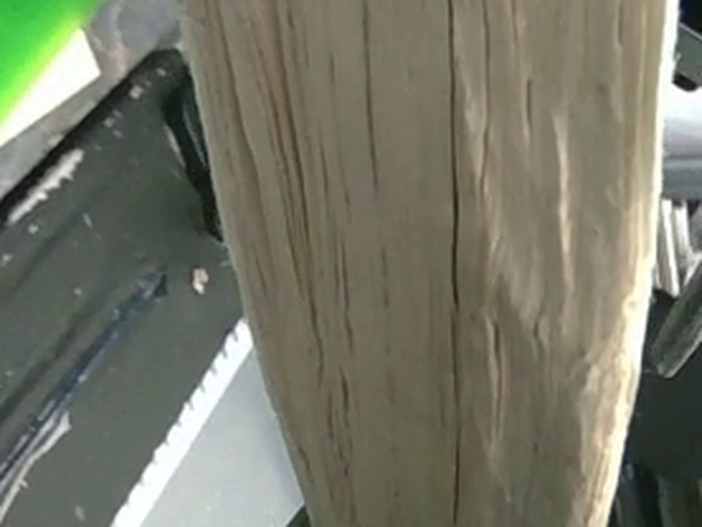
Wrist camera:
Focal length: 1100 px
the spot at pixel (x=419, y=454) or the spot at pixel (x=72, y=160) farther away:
spot at pixel (x=72, y=160)
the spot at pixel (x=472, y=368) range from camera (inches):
3.3
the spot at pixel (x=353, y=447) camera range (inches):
3.6
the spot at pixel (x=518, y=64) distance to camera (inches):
2.8
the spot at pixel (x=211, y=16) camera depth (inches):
3.1
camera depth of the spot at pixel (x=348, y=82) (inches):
3.0
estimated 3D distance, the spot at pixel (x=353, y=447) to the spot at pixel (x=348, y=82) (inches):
1.2
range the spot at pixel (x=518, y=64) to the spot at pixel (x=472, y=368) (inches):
1.0
